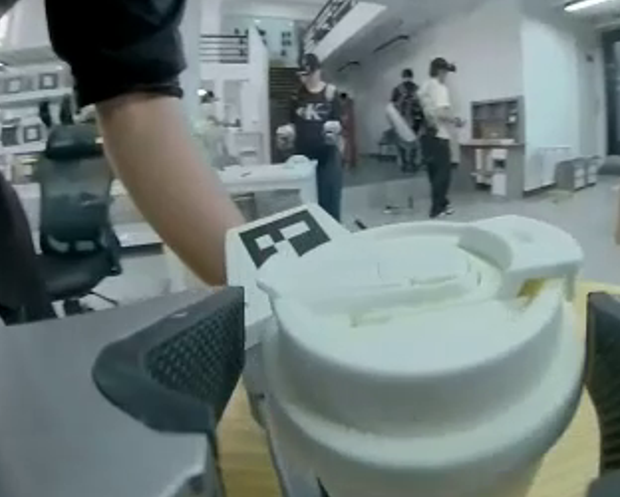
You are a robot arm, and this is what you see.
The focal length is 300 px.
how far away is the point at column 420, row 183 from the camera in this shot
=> about 3.75 meters
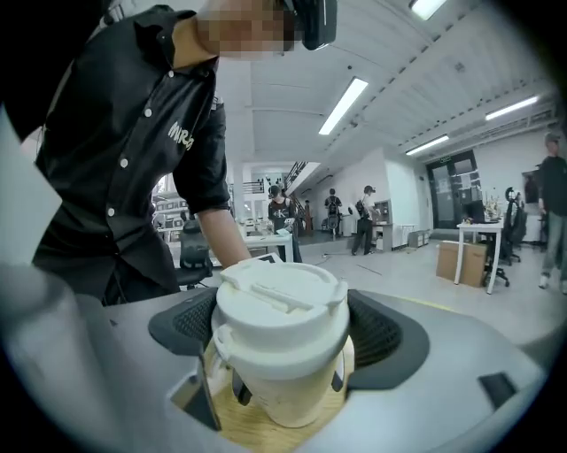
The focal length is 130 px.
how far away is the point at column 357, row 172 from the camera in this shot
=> about 3.83 meters
